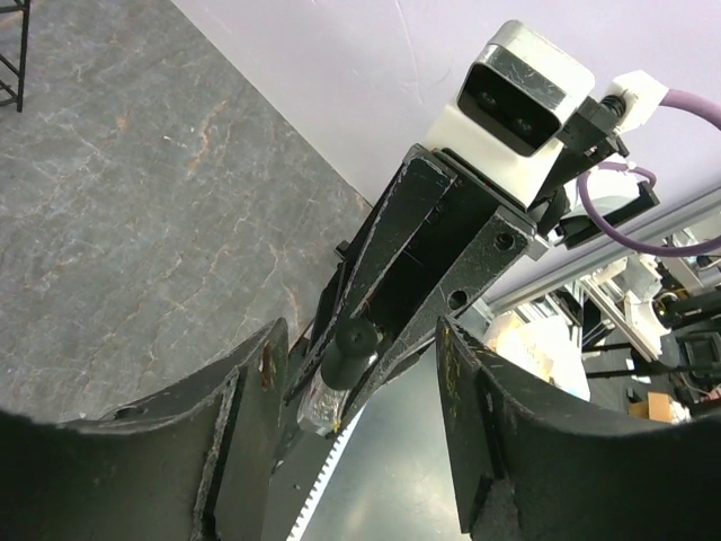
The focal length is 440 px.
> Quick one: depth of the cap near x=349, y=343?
14.8 centimetres
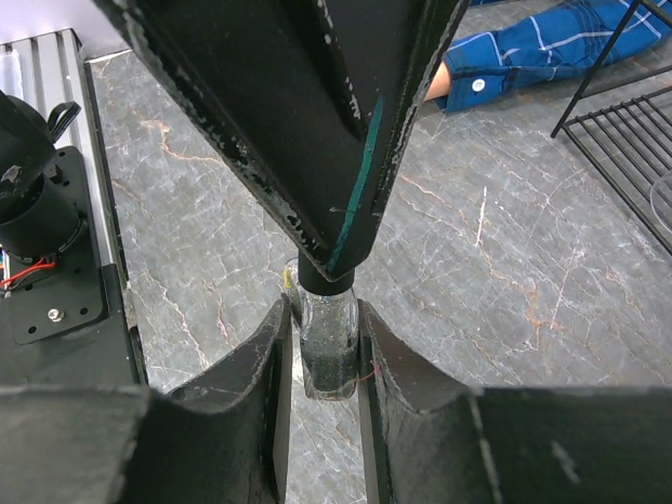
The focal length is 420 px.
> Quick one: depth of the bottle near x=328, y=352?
12.2 centimetres
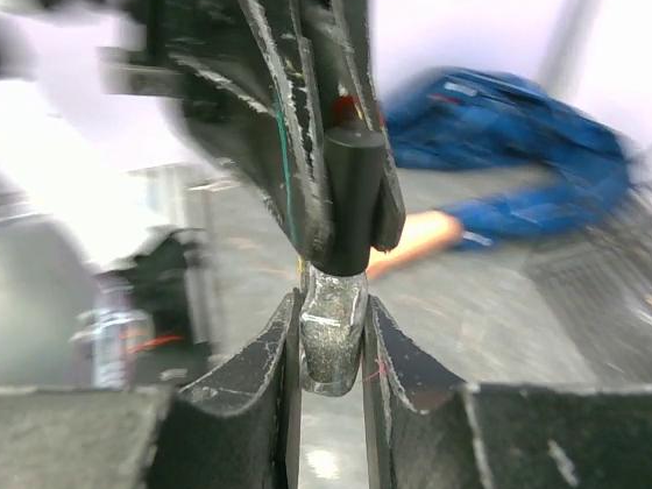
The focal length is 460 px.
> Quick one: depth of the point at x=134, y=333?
58.6 centimetres
